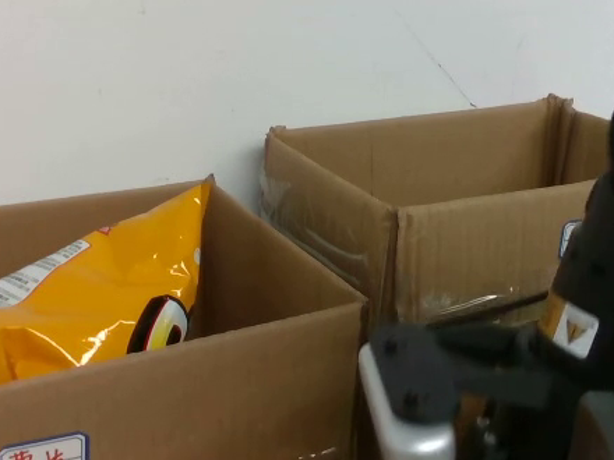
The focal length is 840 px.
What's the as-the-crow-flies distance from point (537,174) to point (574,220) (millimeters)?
About 208 mm
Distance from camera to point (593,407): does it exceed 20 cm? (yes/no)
No
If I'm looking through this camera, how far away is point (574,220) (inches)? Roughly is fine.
About 20 in
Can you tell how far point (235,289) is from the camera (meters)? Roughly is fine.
About 0.56 m
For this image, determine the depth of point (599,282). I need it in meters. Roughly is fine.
About 0.32 m
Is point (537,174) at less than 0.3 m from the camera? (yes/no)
No
